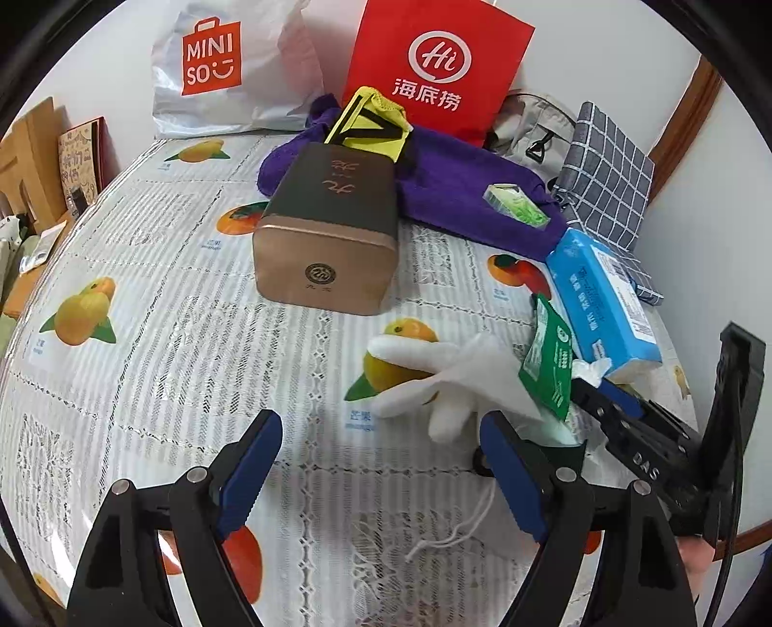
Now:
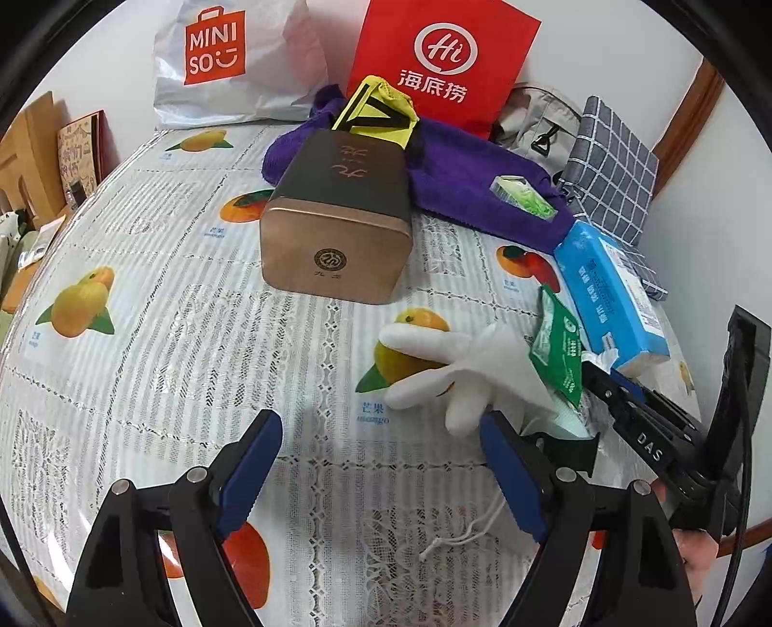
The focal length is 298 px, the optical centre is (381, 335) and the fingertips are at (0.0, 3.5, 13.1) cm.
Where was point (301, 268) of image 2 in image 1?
[293, 281]
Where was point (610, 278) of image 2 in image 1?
[600, 286]
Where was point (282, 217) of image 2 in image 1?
[273, 234]
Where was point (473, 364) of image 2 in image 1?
[460, 373]
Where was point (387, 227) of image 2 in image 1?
[372, 243]
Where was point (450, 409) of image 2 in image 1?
[434, 417]
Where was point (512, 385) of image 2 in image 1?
[496, 395]
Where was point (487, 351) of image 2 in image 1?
[474, 360]
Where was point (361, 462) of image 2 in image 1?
[348, 467]
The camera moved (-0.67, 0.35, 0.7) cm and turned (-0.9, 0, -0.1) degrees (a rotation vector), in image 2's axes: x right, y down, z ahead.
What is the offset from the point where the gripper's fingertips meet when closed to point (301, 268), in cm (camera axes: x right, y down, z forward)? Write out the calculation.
In image 1: (293, 281)
Lens distortion: small
Without the rotation = (293, 281) rotated by (0.9, 0, 0.1) degrees = (293, 276)
Parallax in x = 293 − 301 = -8 px, too small to triangulate
Depth ≈ 16.1 cm
Right of the camera ≈ -4.5 cm
Down from the camera ≈ -3.8 cm
Offset = (right, down, depth) − fingertips = (-4.5, -3.8, 16.1) − (0.0, 3.5, 13.1) = (-4.5, -7.3, 3.0) cm
Between the fingers? no
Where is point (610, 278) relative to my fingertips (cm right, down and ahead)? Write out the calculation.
In image 1: (600, 286)
Lens distortion: too large to triangulate
Depth ≈ 21.0 cm
Right of the camera ≈ 21.1 cm
Down from the camera ≈ -5.2 cm
Offset = (right, down, depth) − fingertips = (21.1, -5.2, 21.0) − (0.0, 3.5, 13.1) = (21.1, -8.7, 7.9) cm
Between the fingers? no
